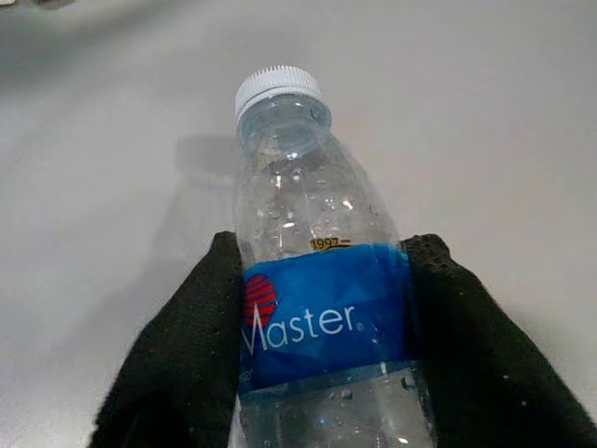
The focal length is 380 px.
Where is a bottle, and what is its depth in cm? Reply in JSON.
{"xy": [330, 378], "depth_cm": 7.3}
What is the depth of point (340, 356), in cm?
7.3
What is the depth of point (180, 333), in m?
0.064
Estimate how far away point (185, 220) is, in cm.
14.6
